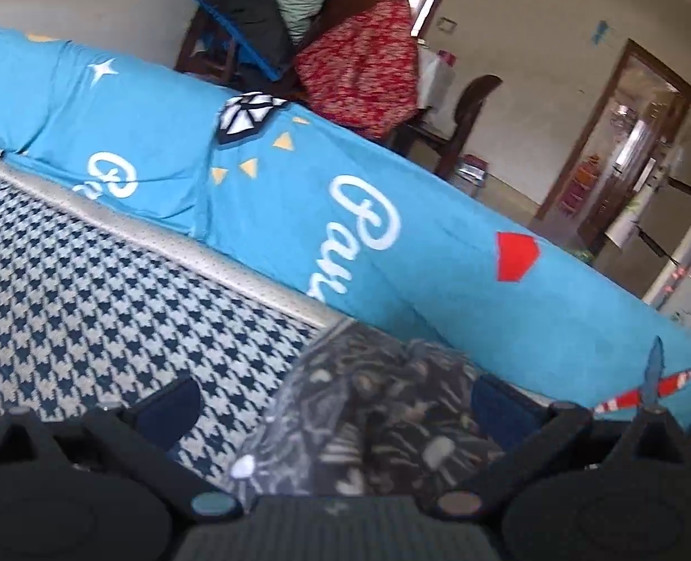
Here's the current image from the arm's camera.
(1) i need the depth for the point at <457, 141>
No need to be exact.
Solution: The point at <457, 141> is at a depth of 192 centimetres.
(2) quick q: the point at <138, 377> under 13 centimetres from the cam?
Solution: no
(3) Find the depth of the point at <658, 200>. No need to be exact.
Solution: The point at <658, 200> is at a depth of 185 centimetres.
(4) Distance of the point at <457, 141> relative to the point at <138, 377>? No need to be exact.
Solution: The direct distance between the point at <138, 377> and the point at <457, 141> works out to 193 centimetres.
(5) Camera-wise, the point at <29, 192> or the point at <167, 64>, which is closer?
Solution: For the point at <29, 192> versus the point at <167, 64>, closer to the camera is the point at <29, 192>.
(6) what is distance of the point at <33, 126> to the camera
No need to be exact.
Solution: The depth of the point at <33, 126> is 41 centimetres.
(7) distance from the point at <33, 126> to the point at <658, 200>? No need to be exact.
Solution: The segment joining the point at <33, 126> and the point at <658, 200> has a length of 263 centimetres.
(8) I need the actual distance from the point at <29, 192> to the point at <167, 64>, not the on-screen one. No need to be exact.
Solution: Measured point to point, the point at <29, 192> and the point at <167, 64> are 136 centimetres apart.
